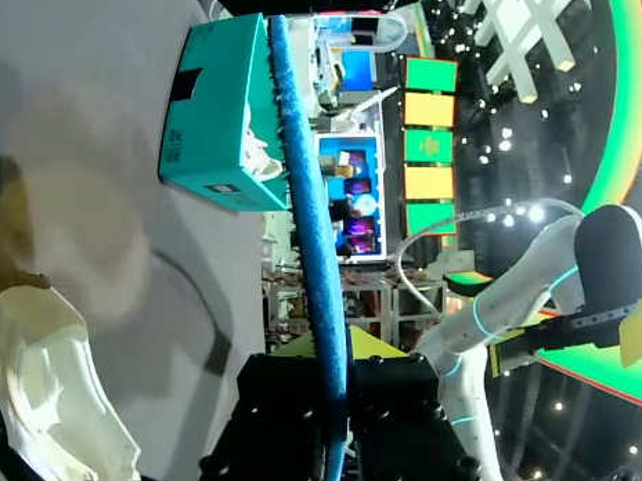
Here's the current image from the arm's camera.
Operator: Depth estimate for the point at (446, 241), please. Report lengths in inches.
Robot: 269.1
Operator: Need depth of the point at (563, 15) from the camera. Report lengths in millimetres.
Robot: 2552
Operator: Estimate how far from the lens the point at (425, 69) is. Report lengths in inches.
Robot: 232.5
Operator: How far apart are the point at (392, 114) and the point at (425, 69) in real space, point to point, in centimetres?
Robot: 145.8
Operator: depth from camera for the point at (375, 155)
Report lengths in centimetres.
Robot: 693.2
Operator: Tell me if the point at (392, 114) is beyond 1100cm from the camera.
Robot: No.
